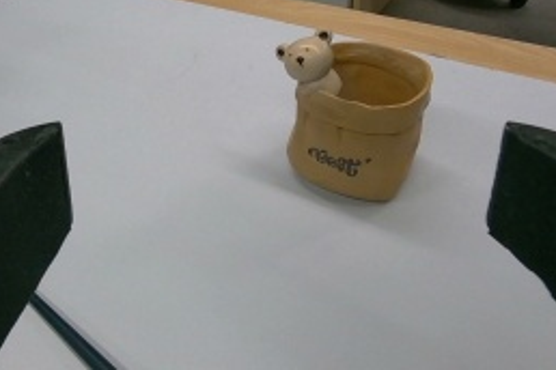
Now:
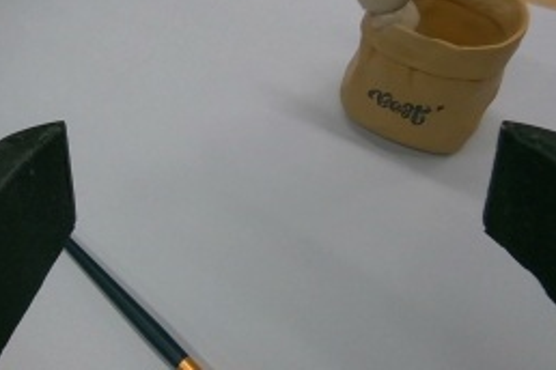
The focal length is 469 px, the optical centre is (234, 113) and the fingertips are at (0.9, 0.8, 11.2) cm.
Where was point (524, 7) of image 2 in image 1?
[429, 68]
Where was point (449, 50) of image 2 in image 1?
[365, 110]
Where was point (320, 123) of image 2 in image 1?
[270, 181]
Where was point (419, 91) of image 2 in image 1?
[348, 147]
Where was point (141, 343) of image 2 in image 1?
out of view
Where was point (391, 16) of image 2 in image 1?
[316, 84]
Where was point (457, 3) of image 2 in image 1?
[379, 67]
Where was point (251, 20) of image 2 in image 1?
[210, 91]
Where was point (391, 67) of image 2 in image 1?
[322, 128]
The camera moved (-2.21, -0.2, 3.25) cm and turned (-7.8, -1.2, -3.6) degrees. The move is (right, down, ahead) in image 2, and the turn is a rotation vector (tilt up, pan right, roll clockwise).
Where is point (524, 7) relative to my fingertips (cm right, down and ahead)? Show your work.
Same point in image 1: (429, 68)
Lens distortion: small
Without the rotation = (429, 68) rotated by (7.8, 1.2, 3.6) degrees = (449, 15)
Disparity in x = 449 - 524 = -75 px
Pixels from centre = 449 - 234 = 215 px
Depth = (focal length * move right - pixels from centre * move ahead) / disparity = (469 * (-2.21) - 215 * 3.25) / (-75) = (-1036.49 - 698.75) / (-75) = -1735.24 / (-75) = 23.1 cm
Right of the camera ~ 14.4 cm
Down from the camera ~ -5.3 cm
From the fingertips = (right, down, depth) - fingertips = (14.4, -5.3, 23.1) - (0.9, 0.8, 11.2) = (13.5, -6.1, 11.9) cm
Between the fingers? no
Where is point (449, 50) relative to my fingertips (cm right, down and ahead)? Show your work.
Same point in image 1: (365, 110)
Lens distortion: small
Without the rotation = (365, 110) rotated by (7.8, 1.2, 3.6) degrees = (379, 54)
Disparity in x = 379 - 449 = -70 px
Pixels from centre = 379 - 234 = 145 px
Depth = (focal length * move right - pixels from centre * move ahead) / disparity = (469 * (-2.21) - 145 * 3.25) / (-70) = (-1036.49 - 471.25) / (-70) = -1507.74 / (-70) = 21.5 cm
Right of the camera = (x - centre x) * depth / focal length = (449 - 234) * 21.5 / 469 = 9.9 cm
Down from the camera = (y - centre y) * depth / focal length = (50 - 113) * 21.5 / 469 = -2.9 cm
From the fingertips = (right, down, depth) - fingertips = (9.9, -2.9, 21.5) - (0.9, 0.8, 11.2) = (9.0, -3.7, 10.3) cm
Between the fingers? no
